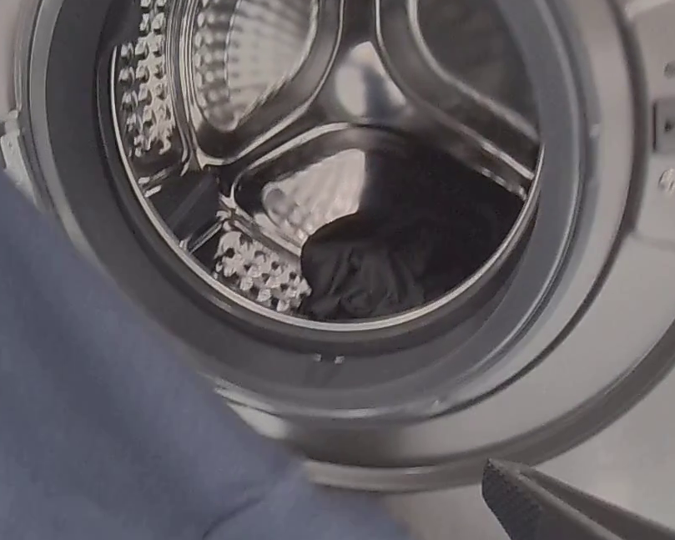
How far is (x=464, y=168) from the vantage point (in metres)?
0.451

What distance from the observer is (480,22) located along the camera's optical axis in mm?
384

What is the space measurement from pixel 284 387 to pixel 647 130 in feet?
0.810

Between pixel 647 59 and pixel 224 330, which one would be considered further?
pixel 224 330

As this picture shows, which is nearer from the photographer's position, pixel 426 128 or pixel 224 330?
pixel 224 330

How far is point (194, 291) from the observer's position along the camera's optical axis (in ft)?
1.116

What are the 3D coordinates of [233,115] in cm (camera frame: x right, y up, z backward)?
(-13.0, 19.7, -52.0)

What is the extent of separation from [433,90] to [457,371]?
0.995 feet

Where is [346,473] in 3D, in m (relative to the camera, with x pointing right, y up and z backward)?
(0.010, -0.147, -0.301)

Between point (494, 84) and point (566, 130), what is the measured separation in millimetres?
297

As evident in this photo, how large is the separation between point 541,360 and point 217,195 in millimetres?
453

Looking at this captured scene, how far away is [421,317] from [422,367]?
0.194ft

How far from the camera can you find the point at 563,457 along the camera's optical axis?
232 millimetres

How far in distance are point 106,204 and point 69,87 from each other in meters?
0.093

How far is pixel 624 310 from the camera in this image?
7.19 inches

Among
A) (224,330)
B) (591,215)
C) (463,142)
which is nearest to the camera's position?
(591,215)

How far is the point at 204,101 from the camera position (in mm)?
524

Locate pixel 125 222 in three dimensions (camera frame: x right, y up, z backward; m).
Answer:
(-0.165, 0.037, -0.311)

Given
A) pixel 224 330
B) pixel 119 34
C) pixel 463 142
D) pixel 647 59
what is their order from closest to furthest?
pixel 647 59 → pixel 119 34 → pixel 224 330 → pixel 463 142

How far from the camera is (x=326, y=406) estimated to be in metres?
0.273

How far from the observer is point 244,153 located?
53.7 cm

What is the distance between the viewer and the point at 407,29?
1.288 feet

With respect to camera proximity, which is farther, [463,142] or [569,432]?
[463,142]
